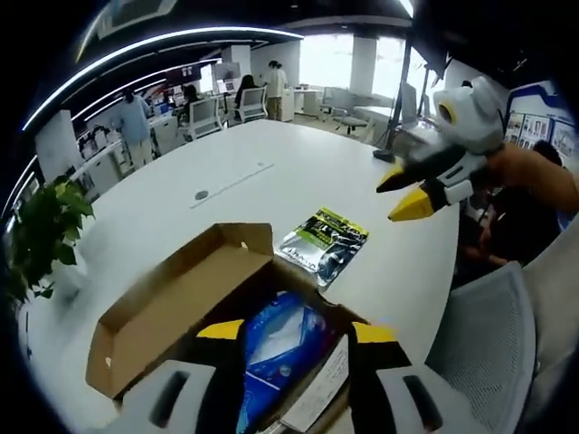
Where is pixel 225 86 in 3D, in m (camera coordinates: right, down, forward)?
(-1.308, -2.694, 2.463)

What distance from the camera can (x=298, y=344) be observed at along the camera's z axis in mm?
172

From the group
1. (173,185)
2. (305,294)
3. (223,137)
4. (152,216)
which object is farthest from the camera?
(223,137)

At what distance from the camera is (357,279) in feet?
0.97

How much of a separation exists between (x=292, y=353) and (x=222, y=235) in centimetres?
22.9

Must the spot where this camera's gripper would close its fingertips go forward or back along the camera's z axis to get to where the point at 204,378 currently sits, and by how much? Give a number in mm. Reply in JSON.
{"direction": "back", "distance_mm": 82}

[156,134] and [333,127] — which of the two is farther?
[333,127]

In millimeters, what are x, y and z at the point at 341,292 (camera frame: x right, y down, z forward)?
(67, 88, 281)

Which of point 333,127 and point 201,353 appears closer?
point 201,353

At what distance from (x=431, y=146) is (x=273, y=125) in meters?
0.94

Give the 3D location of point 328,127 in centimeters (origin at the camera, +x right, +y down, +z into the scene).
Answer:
(59.9, -212.7, 326.8)

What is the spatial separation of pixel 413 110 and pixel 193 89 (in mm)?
2524

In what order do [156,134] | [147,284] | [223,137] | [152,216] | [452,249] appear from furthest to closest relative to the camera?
[156,134] → [223,137] → [152,216] → [452,249] → [147,284]

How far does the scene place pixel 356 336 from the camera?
0.290 ft

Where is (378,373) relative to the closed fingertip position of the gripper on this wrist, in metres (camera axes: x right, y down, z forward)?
(0.034, 0.004, -0.069)

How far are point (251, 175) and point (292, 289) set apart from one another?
0.40m

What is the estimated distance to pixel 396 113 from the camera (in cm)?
71.7

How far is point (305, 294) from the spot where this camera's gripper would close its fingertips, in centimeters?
8.5

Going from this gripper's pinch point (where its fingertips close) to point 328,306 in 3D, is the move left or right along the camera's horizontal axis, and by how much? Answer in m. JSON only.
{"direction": "right", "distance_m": 0.035}

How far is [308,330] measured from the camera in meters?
0.19

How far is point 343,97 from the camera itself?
311.6 centimetres

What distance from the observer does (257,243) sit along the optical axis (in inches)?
9.49

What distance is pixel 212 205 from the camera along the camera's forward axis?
42.5 cm

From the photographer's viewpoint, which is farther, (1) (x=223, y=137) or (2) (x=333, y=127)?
(2) (x=333, y=127)

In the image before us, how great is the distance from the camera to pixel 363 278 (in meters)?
0.30

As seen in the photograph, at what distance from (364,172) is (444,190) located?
44.2cm

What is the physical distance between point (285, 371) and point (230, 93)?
375.6cm
